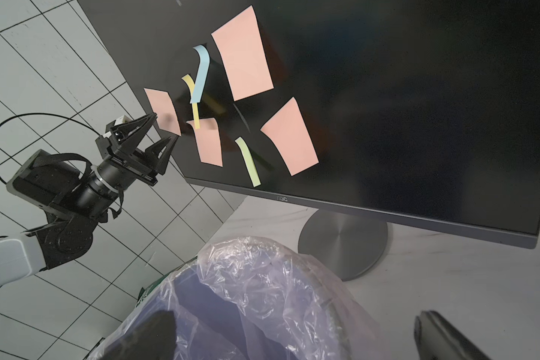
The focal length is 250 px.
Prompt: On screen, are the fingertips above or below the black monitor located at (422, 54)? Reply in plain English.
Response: In the shot, the fingertips are below the black monitor located at (422, 54).

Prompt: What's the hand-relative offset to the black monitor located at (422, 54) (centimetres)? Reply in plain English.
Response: 9.5 cm to the right, 8.2 cm up and 15.1 cm forward in the gripper frame.

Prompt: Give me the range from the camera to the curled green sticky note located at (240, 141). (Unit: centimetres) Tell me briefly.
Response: It's roughly 39.9 cm from the lens.

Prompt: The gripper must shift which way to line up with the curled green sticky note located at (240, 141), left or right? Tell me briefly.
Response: Left, no doubt.

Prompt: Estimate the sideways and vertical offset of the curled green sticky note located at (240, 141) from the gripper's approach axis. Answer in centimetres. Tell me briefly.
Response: Shift 9.3 cm to the left and 3.9 cm down.

